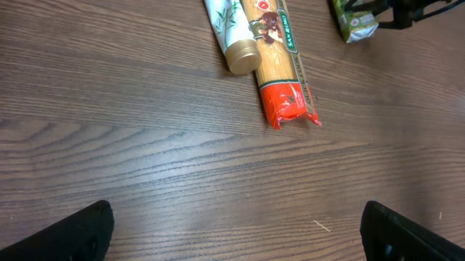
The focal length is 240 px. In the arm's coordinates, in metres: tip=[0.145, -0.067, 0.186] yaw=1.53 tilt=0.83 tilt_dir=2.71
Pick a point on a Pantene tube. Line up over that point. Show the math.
Pantene tube: pixel (228, 19)
Going straight down, the gripper lands at: (165, 205)
Gap right in the image ≈ 0.059 m
Gap up in the image ≈ 0.253 m
Image right, in the arm's axes = (cos(yaw), sin(yaw)) = (cos(1.53), sin(1.53)) = (0.041, 0.999)
Image up, in the arm's axes = (-sin(yaw), cos(yaw)) = (-0.999, 0.041)
Move = gap right × image right + gap up × image up = 0.059 × (0.041, 0.999) + 0.253 × (-0.999, 0.041) = (-0.250, 0.069) m
Goal = tip + move = (0.145, -0.067) + (-0.250, 0.069) = (-0.105, 0.002) m
Length of the move = √((-0.250)² + 0.069²) = 0.259 m
Lined up before moving (within 0.02 m)? 0.259 ≥ 0.02, so no
